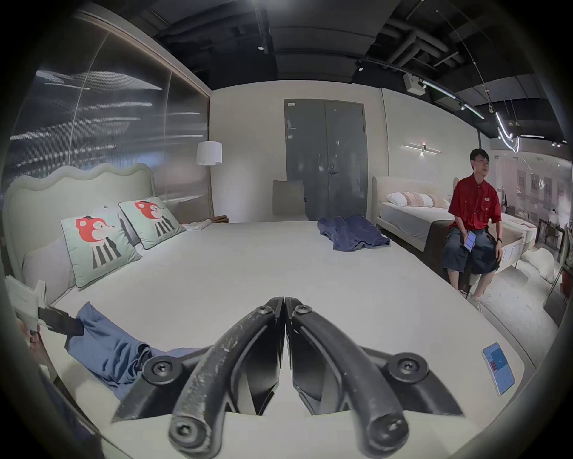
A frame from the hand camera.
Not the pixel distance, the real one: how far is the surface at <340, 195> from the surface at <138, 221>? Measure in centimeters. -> 281.3 centimeters
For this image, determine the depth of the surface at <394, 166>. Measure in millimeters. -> 2587 millimeters
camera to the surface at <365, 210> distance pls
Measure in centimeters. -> 288.3 centimeters
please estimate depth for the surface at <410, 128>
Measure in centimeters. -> 233.8 centimeters
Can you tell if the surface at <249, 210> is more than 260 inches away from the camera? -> no
